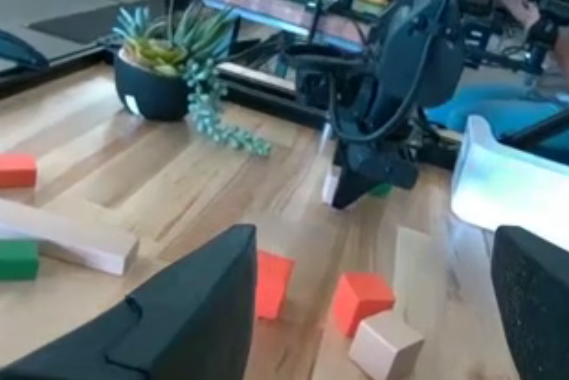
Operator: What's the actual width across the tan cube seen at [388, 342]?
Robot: 4.5 cm
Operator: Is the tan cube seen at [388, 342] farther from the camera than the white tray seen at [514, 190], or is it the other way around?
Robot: the white tray
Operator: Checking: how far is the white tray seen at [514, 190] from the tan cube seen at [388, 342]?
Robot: 29.7 cm
